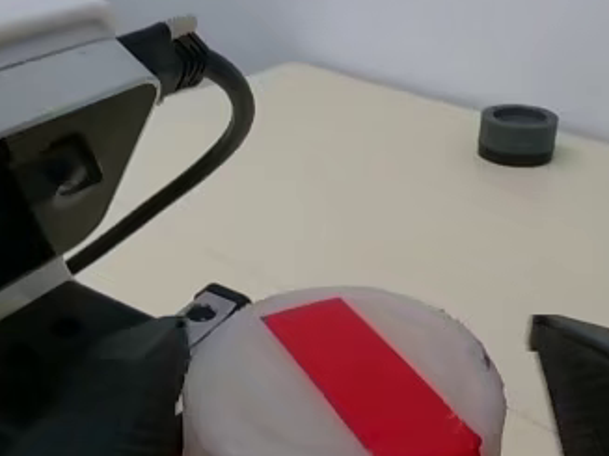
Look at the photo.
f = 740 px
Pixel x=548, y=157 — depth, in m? Around 0.628 metres.
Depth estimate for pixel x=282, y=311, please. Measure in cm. 10.5 centimetres or so.
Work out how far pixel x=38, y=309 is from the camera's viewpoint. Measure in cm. Close to 14.7 centimetres.
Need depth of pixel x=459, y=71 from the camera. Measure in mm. Close to 765 millimetres.
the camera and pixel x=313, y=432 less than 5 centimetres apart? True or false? False
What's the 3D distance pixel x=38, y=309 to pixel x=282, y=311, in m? The distance is about 0.066 metres.
